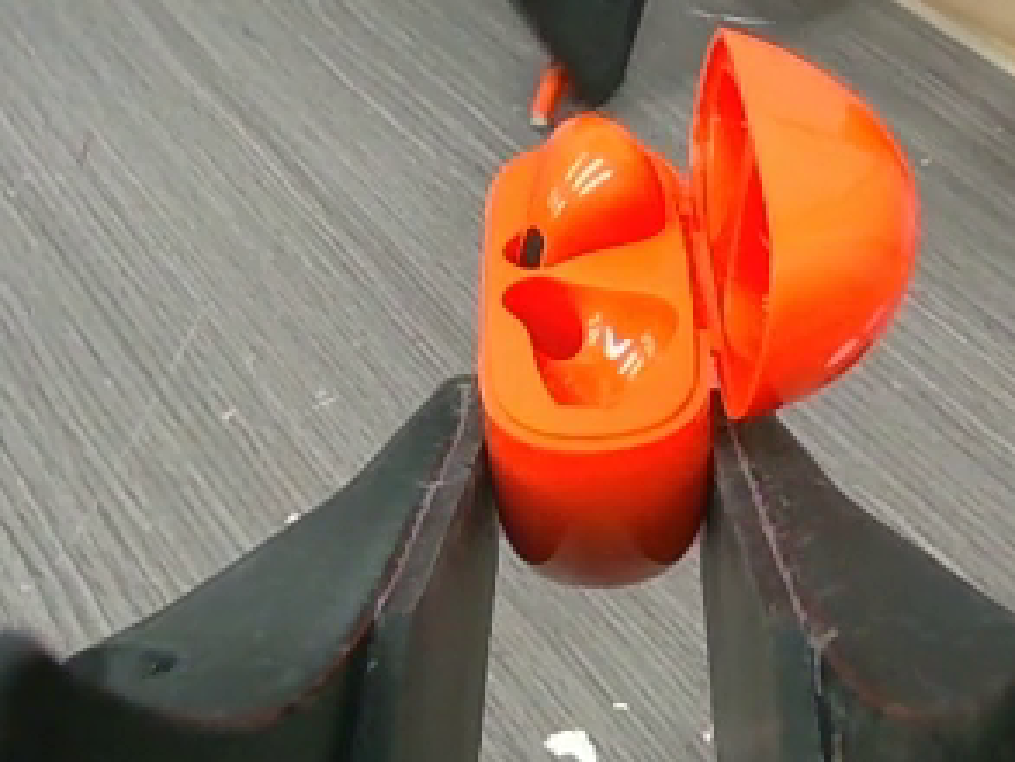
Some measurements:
What's the z-distance of the orange charging case from the camera? No need to be exact. -> 126 mm
How broad is the orange charging case? No need to be exact. -> 45 mm
